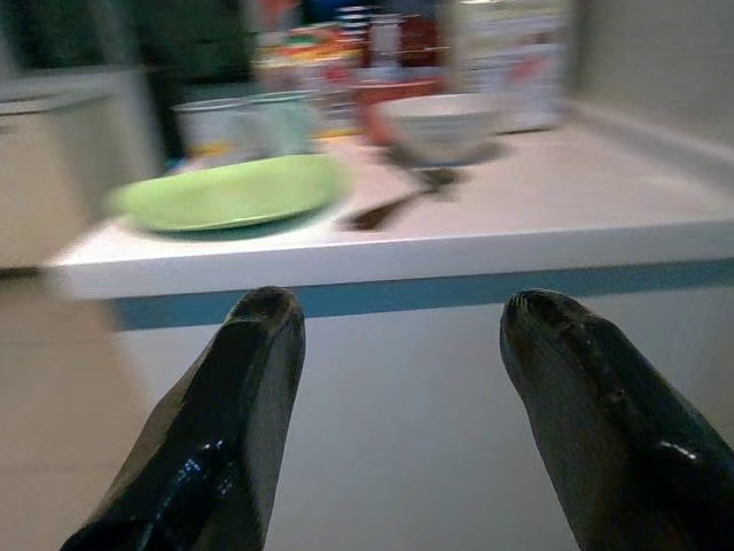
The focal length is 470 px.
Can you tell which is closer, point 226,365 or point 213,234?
point 226,365

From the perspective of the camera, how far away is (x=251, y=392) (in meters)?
0.06

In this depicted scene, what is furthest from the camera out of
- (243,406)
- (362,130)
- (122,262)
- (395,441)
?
(362,130)

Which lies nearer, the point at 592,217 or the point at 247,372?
the point at 247,372

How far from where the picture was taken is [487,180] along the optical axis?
471mm

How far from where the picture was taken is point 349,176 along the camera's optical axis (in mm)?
521

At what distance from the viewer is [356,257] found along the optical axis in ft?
1.15

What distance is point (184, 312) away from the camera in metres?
0.38

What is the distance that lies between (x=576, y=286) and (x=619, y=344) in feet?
1.03

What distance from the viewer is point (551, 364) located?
0.08m

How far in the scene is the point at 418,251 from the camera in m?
0.35

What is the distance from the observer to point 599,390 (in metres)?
0.07

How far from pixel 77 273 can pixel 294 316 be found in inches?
13.17

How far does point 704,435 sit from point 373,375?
365mm

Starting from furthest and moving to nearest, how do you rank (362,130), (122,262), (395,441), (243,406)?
(362,130) > (395,441) > (122,262) > (243,406)

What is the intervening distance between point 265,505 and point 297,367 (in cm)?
2.9

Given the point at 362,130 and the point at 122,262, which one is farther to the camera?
the point at 362,130

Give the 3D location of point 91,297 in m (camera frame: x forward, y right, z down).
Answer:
(0.360, -0.216, 0.021)

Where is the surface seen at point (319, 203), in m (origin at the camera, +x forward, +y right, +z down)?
(0.421, -0.044, -0.061)

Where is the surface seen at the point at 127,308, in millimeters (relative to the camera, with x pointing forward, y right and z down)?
(375, -195, 31)

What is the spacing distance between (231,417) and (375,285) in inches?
11.98

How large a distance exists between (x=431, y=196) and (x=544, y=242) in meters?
0.13

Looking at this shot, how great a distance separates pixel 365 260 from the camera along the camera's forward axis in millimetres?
351
